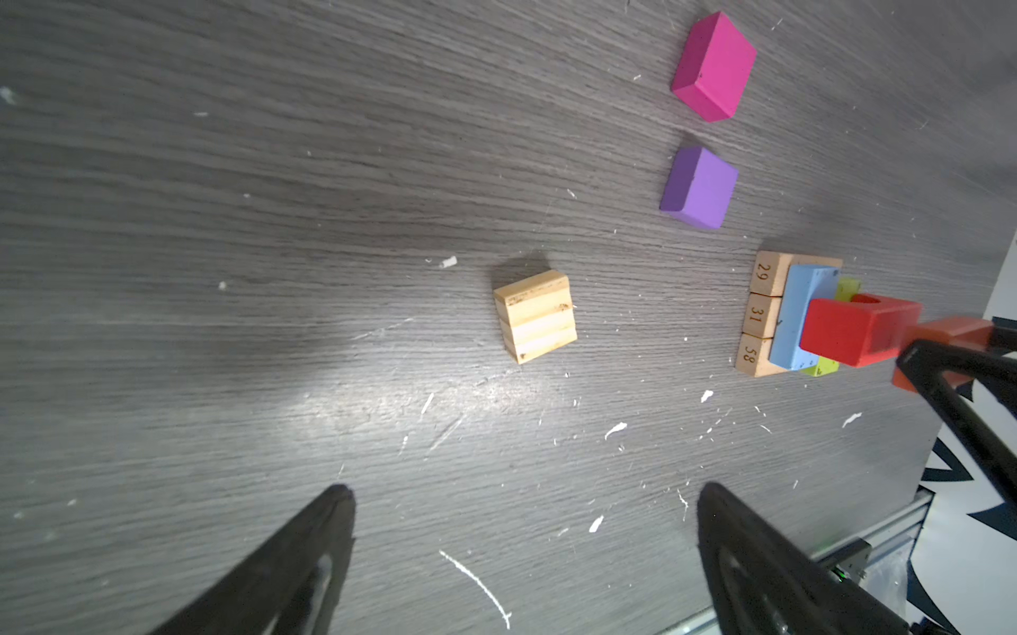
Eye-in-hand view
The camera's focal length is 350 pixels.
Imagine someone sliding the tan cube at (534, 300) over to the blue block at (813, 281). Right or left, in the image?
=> right
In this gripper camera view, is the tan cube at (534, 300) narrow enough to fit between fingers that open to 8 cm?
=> yes
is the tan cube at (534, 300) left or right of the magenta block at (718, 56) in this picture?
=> left
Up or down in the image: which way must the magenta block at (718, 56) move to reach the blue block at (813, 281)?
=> down
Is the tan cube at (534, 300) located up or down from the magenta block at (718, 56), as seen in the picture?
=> down
